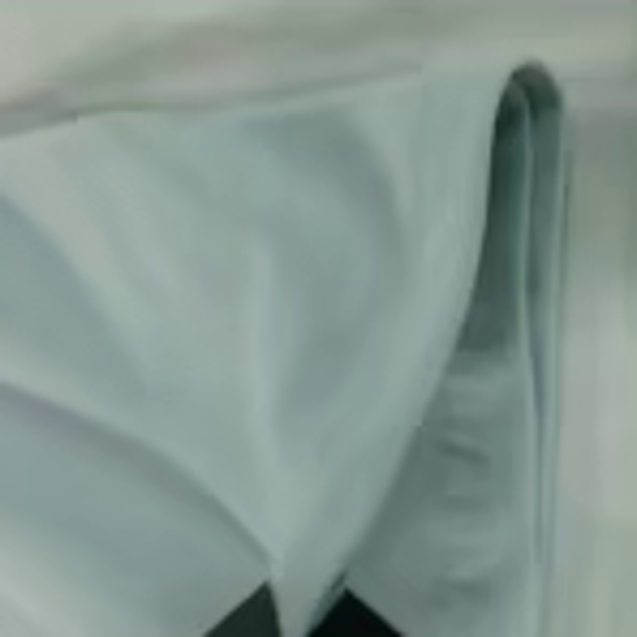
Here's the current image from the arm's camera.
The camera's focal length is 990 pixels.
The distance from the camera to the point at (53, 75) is 11.0 inches.
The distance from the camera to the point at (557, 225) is 8.0 inches.
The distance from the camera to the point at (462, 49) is 8.2 inches.
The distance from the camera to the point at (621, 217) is 7.7 inches.
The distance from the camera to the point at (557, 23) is 7.7 inches.
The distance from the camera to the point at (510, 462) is 8.7 inches.
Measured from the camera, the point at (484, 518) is 8.9 inches away.
